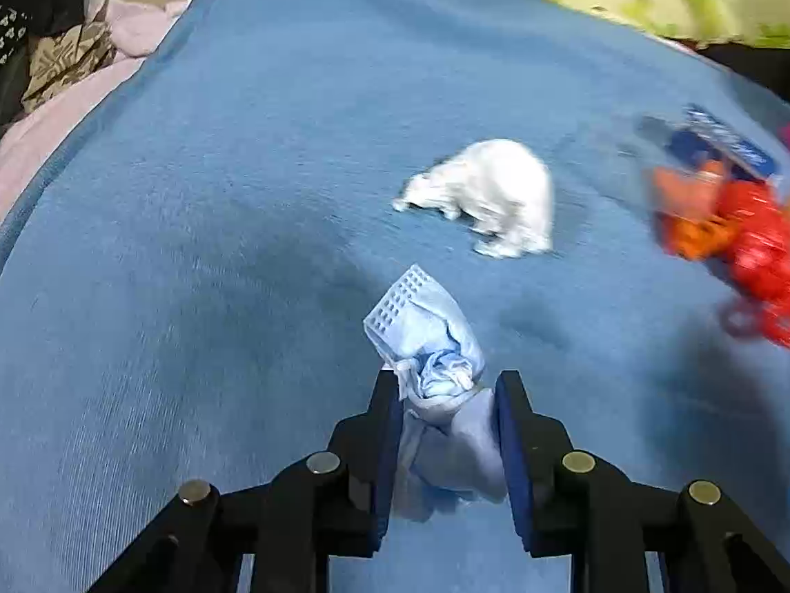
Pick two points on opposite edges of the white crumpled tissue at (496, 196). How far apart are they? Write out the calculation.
True size ≈ 6.4 cm
Endpoints: (435, 165), (553, 226)
Size in the image = √((553 − 435)² + (226 − 165)²) = 133 px
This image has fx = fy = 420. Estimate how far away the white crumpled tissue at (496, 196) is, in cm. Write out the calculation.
Depth = focal length × true size / size in the image = 420 × 6.4 / 133 = 20.2 cm
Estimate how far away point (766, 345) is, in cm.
20.0
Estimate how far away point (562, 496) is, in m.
0.072
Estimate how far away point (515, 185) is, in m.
0.182
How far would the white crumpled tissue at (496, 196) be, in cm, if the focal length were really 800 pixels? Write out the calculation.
Depth = focal length × true size / size in the image = 800 × 6.4 / 133 = 38.5 cm
